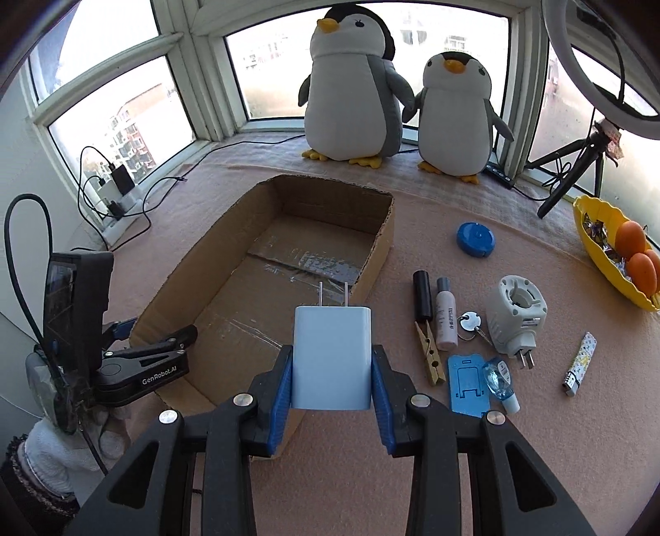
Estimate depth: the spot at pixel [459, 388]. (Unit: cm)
That's 18.1 centimetres.

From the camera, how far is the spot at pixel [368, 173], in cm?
About 38.0 centimetres.

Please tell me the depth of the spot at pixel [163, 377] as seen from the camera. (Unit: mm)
The camera is 150 millimetres from the spot at pixel [163, 377].

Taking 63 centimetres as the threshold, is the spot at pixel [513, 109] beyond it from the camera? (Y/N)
N

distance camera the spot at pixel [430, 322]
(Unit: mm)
218 millimetres or so.

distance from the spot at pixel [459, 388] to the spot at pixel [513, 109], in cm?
Roughly 42.7 centimetres.

